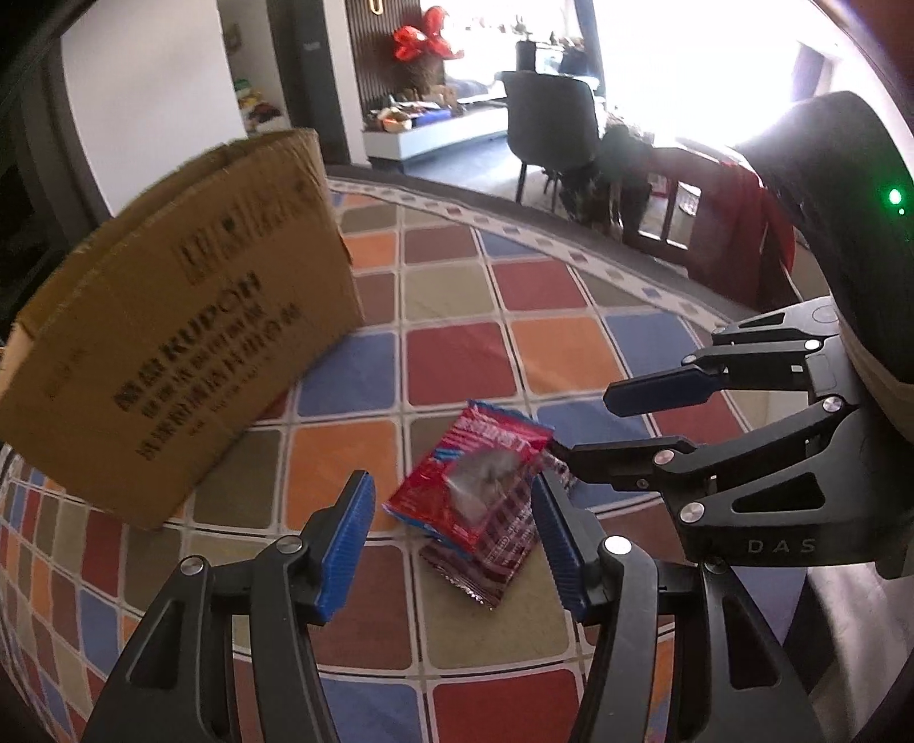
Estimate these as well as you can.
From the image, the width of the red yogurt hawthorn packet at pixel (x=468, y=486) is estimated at 5.5 centimetres.
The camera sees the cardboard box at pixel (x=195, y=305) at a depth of 13.6 centimetres.
